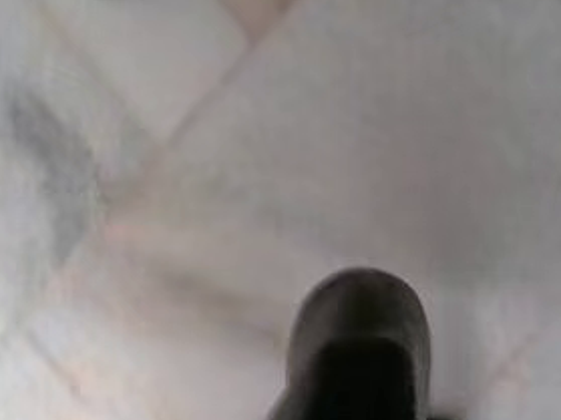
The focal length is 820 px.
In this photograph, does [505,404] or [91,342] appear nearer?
[505,404]

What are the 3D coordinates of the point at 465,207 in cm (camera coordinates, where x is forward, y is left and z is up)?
(60.6, -14.1, 0.1)

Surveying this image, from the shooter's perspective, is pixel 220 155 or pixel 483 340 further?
pixel 220 155

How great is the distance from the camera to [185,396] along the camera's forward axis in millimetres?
640

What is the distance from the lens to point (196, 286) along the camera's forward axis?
649mm

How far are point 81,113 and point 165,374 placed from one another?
221 mm

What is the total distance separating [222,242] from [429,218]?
0.536 feet

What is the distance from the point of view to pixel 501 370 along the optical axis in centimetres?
58.6

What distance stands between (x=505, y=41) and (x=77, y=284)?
1.270ft

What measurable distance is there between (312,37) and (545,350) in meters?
0.30

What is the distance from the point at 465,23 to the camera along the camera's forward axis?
2.038ft

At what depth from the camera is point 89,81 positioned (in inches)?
27.13

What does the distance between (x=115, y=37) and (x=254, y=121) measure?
134 mm

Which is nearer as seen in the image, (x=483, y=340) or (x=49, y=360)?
(x=483, y=340)

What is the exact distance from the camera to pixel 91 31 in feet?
2.27

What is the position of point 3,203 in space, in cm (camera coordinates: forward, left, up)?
(69.7, 22.1, 0.3)

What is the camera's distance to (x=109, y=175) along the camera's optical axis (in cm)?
67.7

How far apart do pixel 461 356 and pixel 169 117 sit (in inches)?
11.68

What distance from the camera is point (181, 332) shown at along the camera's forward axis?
64.7 cm

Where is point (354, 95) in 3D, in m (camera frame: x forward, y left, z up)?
(0.635, -0.059, 0.088)

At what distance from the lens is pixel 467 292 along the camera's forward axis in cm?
59.8
